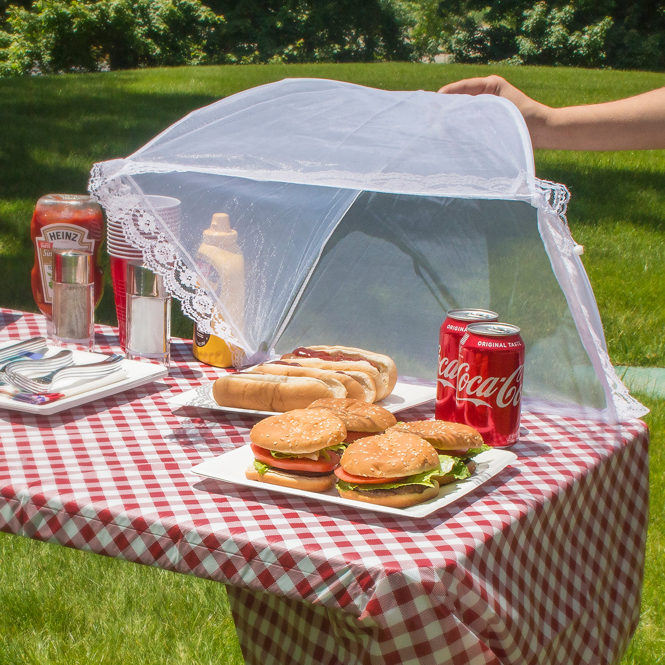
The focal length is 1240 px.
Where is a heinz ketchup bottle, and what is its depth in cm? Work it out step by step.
Location: (64, 234)
Opposite edges: (44, 315), (76, 194)
Size in the image = √((76 - 44)² + (315 - 194)²) = 125 px
Real size ≈ 15.4 cm
Distance = focal length × real size / size in the image = 1240 × 15.4 / 125 = 152.8 cm
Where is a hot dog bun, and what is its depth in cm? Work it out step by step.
Location: (269, 392)
Opposite edges: (212, 390), (345, 390)
Size in the image = 345 - 212 = 133 px
Real size ≈ 13.9 cm
Distance = focal length × real size / size in the image = 1240 × 13.9 / 133 = 129.6 cm
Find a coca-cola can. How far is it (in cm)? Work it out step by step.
Location: (491, 381)
Opposite edges: (489, 324), (493, 446)
Size in the image = √((493 - 489)² + (446 - 324)²) = 122 px
Real size ≈ 11.8 cm
Distance = focal length × real size / size in the image = 1240 × 11.8 / 122 = 119.9 cm
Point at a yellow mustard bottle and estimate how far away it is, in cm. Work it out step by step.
Location: (223, 286)
Opposite edges: (217, 366), (225, 213)
Size in the image = √((225 - 217)² + (366 - 213)²) = 153 px
Real size ≈ 18.4 cm
Distance = focal length × real size / size in the image = 1240 × 18.4 / 153 = 149.1 cm
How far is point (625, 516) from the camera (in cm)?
129.5
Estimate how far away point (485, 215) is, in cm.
146.2
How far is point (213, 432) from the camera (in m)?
1.264
